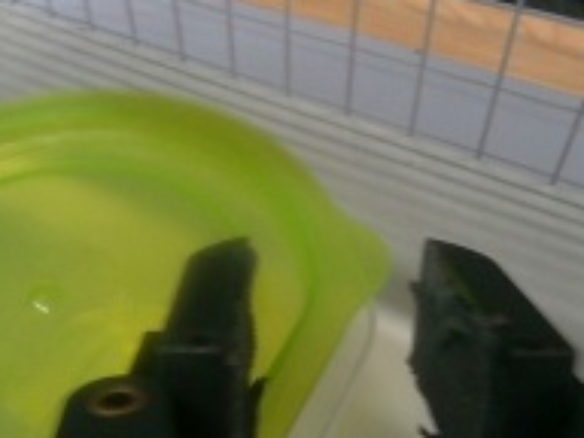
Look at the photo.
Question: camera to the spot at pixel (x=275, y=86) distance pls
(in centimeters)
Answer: 26.3 cm

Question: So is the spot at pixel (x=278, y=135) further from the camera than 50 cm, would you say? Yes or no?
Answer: no

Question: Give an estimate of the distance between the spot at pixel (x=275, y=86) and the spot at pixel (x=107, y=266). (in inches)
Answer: 5.0 in

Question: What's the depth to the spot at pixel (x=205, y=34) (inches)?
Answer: 11.6 in

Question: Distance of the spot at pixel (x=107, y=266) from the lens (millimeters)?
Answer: 160 mm

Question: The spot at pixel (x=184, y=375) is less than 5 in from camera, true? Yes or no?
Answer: yes

